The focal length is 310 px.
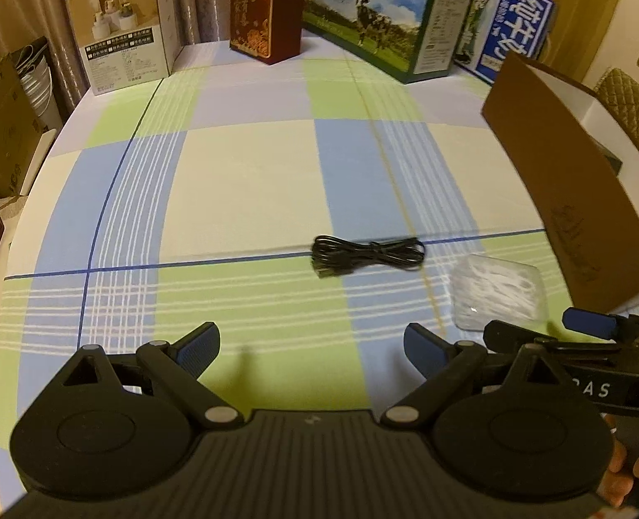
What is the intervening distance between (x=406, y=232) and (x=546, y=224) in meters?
0.187

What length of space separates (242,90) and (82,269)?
11.35 inches

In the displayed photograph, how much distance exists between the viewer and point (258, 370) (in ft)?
0.642

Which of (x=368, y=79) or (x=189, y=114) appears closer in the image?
(x=189, y=114)

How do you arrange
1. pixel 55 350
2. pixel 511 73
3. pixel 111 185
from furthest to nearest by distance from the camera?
pixel 511 73 > pixel 111 185 > pixel 55 350

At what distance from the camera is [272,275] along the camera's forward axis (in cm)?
23.2

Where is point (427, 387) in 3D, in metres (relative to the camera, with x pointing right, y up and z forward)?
(0.028, -0.033, 0.071)

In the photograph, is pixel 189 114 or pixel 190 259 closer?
pixel 190 259

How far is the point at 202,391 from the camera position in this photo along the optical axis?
0.226 feet

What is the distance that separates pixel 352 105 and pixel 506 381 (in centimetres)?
35.9

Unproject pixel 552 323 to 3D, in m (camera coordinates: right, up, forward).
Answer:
(0.223, -0.063, 0.229)

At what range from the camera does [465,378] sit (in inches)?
2.93

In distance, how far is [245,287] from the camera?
22.4 centimetres

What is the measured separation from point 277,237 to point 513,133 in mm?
330

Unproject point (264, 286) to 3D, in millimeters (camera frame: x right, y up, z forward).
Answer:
(-41, -20, 227)

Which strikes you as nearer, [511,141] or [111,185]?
[111,185]

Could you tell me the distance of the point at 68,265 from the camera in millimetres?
211

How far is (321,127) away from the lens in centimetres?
32.2

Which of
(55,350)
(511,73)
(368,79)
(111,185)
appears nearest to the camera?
(55,350)

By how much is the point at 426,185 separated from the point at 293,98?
195 millimetres

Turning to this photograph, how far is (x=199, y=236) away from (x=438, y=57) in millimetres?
436

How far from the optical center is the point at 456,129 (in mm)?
353

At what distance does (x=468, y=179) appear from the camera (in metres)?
0.307
